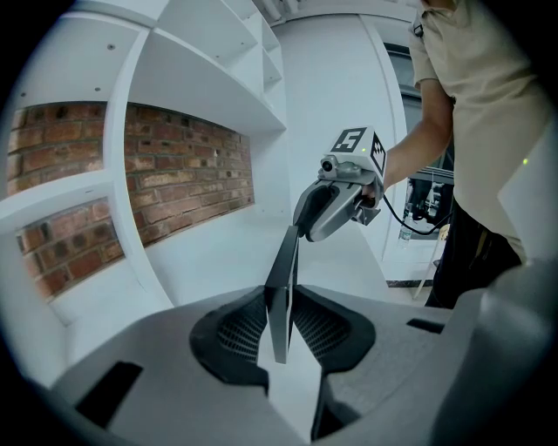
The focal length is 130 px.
The point at [283, 182] appears at a camera distance of 749 mm.
Of the point at [364, 125] and the point at [220, 122], the one nearer the lens is the point at [220, 122].
The camera depth at the point at [316, 201] is 216 mm.
